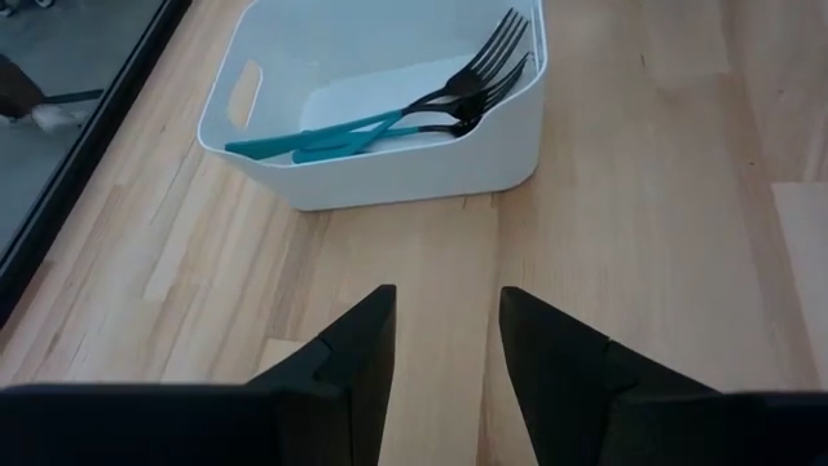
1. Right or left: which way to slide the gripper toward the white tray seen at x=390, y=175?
Left.
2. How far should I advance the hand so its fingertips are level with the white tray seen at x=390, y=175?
14.3 centimetres.
